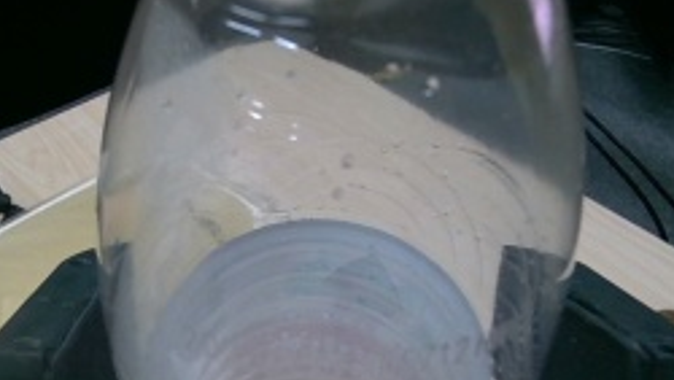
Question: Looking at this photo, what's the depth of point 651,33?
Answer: 1.98 meters.

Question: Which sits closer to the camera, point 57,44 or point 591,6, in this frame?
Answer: Point 57,44.

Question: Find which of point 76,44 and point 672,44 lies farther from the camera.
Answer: Point 672,44.

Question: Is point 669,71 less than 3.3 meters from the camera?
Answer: Yes.

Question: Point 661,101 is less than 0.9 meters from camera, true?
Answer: No.

